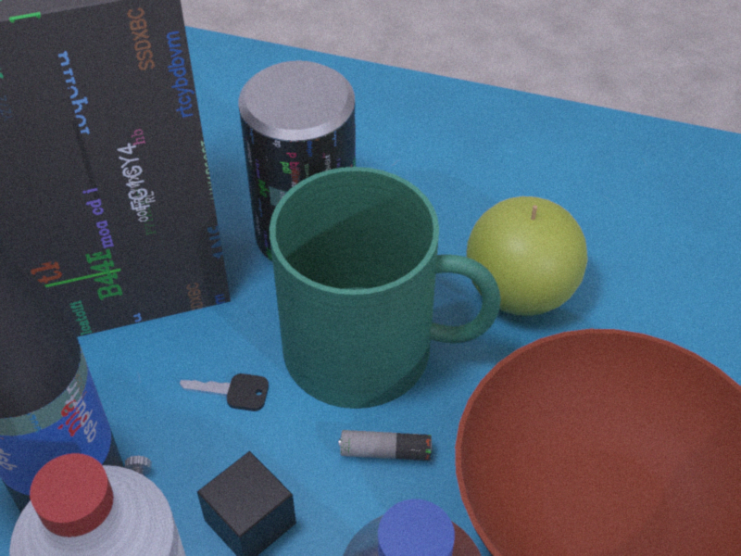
Out of the mug at column 356, row 252 and the cube at column 247, row 506, the one further from the camera is the mug.
Out of point column 67, row 214 and point column 31, row 427, the one further from the camera is point column 67, row 214.
Out of point column 363, row 162 and the battery at column 385, row 445, the one further from the camera is point column 363, row 162.
Out of point column 500, row 280 and point column 541, row 173, the one further from the camera is point column 541, row 173.
Out of the key at column 235, row 390 and point column 176, row 103, the one further from the camera is the key at column 235, row 390.
The distance between the lens and point column 631, row 511 is fifty-seven centimetres.
The straight-line distance between the cube at column 247, row 506 and the mug at column 356, row 252 is seventeen centimetres.
